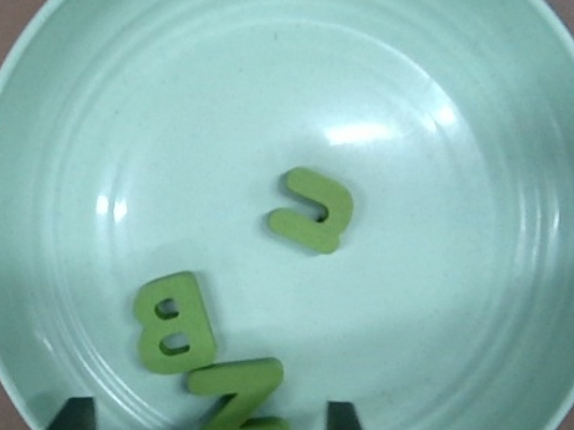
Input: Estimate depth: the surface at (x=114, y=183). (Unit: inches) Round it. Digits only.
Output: 7
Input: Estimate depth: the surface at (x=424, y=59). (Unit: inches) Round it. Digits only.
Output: 7
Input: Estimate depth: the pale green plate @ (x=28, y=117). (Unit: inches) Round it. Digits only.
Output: 7
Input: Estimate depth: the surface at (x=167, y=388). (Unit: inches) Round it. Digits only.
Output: 7
